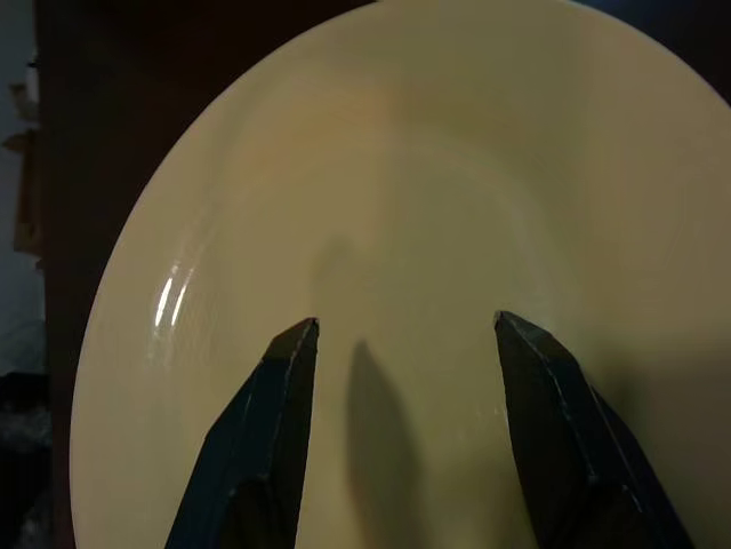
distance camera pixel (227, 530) 6.4 centimetres
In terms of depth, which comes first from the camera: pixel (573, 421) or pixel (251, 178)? pixel (573, 421)
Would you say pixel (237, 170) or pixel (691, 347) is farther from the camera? pixel (237, 170)
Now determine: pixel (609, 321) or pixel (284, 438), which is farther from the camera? pixel (609, 321)
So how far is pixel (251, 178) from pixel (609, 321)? 12.2 centimetres
